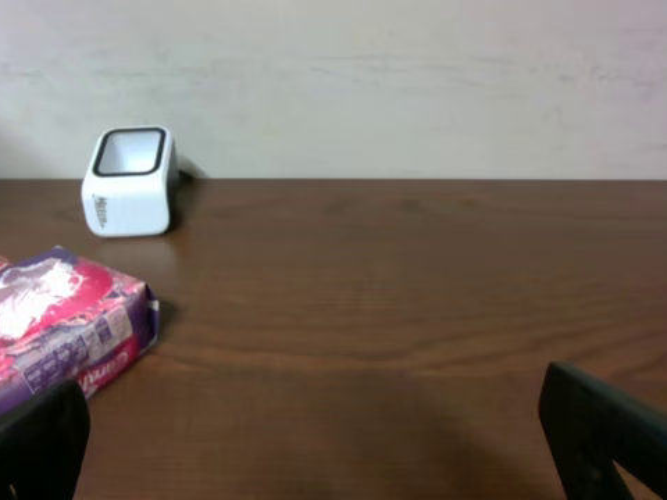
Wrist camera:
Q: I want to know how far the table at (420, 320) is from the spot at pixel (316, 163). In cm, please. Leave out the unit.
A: 30.2
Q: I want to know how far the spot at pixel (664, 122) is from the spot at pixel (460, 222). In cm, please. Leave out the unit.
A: 30.8
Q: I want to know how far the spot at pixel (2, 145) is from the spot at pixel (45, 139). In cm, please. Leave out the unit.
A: 6.5
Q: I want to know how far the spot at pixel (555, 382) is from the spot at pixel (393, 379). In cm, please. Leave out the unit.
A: 23.3
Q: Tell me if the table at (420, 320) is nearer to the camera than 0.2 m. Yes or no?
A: no
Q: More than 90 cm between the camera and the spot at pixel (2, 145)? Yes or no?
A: no
